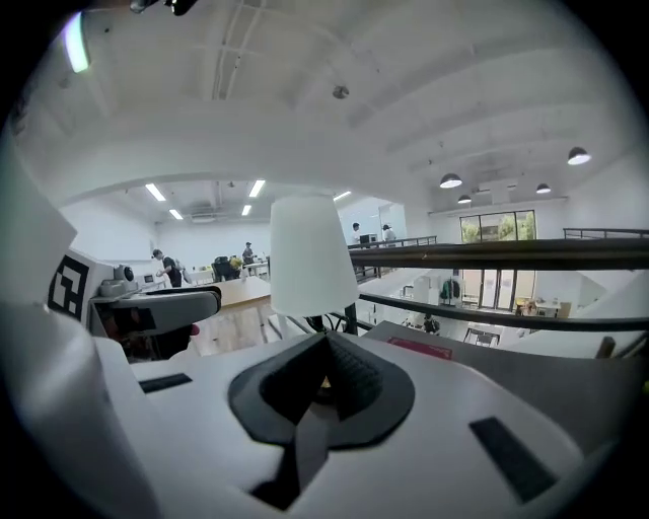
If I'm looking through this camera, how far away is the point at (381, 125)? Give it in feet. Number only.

8.9

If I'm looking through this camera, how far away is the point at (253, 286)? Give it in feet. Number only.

4.9

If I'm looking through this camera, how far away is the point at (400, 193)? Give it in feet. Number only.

14.2

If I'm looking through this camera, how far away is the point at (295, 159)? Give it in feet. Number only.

7.8

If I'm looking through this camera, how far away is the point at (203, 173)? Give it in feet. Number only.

5.1

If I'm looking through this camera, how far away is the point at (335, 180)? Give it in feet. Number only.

9.6

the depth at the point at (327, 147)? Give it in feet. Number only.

8.7

